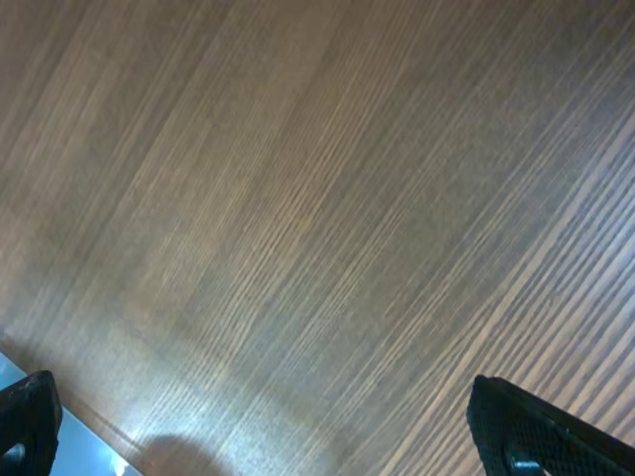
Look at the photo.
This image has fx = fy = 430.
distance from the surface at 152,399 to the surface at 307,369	12.4 cm
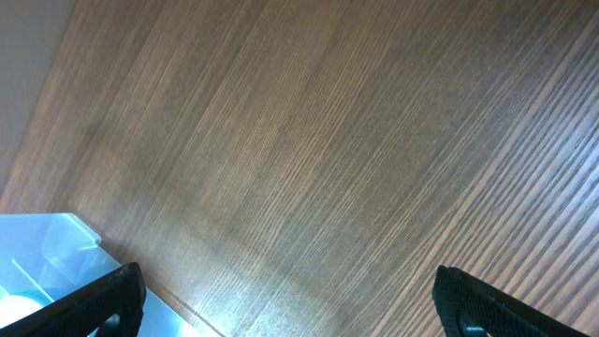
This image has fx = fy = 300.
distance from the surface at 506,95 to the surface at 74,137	47.4 cm
